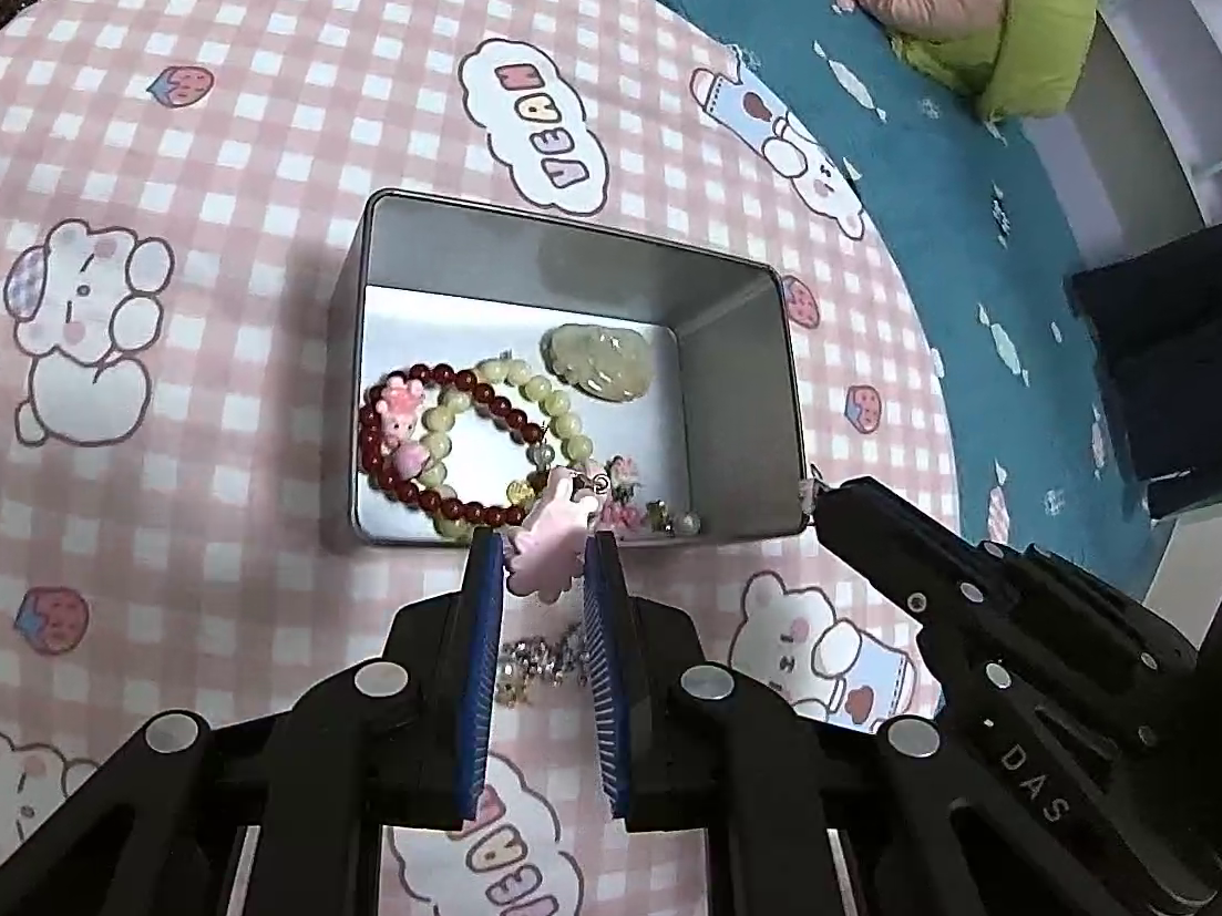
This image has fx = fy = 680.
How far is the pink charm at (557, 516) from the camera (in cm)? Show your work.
Physical span ≈ 2.6 cm
Endpoints: (532, 593), (572, 471)
Apparent span = √((572 − 532)² + (593 − 471)²) = 128 px
Distance from the camera = focal length × physical span / apparent span = 680 × 2.6 / 128 = 13.8 cm
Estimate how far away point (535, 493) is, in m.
0.239
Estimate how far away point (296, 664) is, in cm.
19.2
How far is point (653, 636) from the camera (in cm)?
8.9
